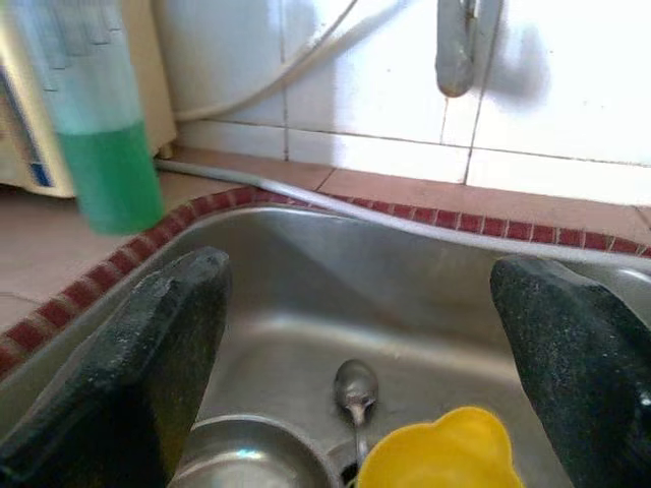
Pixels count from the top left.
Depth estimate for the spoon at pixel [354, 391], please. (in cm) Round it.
Around 36 cm.
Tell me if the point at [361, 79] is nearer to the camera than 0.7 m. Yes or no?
yes
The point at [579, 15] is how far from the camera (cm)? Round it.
Somewhere near 31 cm.
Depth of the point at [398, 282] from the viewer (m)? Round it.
The depth is 0.37 m.
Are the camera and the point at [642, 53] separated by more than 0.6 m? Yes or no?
no
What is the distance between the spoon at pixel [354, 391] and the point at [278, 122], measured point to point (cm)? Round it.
The distance is about 28 cm.
